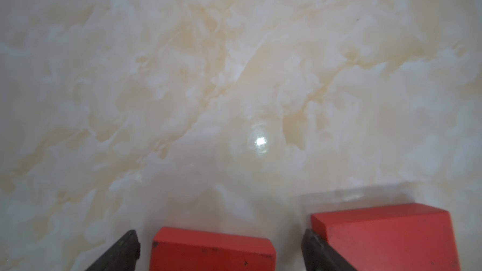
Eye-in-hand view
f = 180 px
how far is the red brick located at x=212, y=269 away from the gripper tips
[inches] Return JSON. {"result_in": 0.5}
